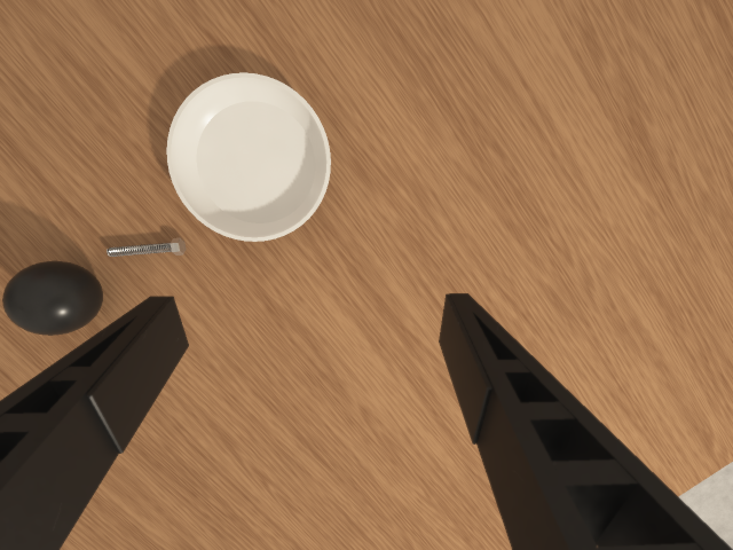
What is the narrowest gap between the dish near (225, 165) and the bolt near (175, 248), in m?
about 0.022 m
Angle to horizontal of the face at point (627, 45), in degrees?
about 0°
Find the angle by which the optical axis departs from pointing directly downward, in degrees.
about 11°
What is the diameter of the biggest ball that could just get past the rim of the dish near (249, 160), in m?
about 0.087 m
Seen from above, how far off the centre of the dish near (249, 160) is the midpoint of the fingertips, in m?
about 0.072 m
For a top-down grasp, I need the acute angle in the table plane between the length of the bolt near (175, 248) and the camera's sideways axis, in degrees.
about 4°
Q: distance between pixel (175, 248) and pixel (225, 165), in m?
about 0.058 m
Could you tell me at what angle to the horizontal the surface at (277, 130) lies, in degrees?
about 0°
